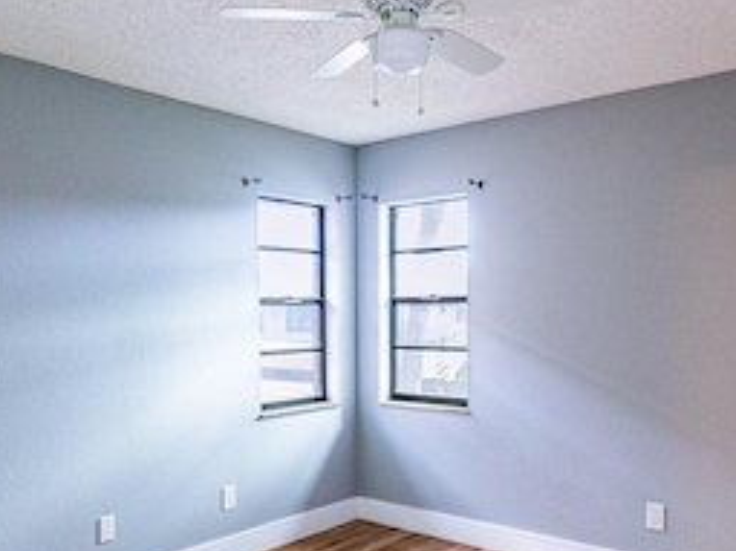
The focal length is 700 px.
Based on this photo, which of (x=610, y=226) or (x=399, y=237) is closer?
(x=610, y=226)

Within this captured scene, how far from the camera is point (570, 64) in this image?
3.32 m

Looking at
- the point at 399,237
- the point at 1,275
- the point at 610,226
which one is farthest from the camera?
the point at 399,237

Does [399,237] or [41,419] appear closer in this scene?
[41,419]

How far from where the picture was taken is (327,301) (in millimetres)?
4719

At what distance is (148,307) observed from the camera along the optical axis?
3669 millimetres

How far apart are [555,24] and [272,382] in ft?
8.63

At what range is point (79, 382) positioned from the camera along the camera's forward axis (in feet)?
11.0

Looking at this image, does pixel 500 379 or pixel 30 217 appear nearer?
pixel 30 217

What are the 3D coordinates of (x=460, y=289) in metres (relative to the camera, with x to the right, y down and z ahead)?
(0.59, 0.11, 4.45)

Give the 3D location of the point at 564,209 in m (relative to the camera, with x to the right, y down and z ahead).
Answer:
(1.10, -0.35, 3.95)

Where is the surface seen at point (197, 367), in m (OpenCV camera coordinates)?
(-0.94, 0.53, 3.87)

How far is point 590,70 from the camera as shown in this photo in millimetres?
3405

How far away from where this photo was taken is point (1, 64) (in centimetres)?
319

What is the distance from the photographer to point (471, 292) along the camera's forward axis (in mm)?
4311

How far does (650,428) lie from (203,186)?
8.95 feet

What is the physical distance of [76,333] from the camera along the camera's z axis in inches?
133

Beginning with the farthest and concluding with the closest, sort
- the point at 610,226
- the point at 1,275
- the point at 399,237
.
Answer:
the point at 399,237 > the point at 610,226 > the point at 1,275

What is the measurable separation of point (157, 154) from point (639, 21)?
93.9 inches

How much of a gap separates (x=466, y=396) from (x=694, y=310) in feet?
4.83

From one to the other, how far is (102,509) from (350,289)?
7.00 feet

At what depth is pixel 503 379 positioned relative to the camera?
4.14 meters

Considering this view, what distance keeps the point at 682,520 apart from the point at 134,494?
9.07ft
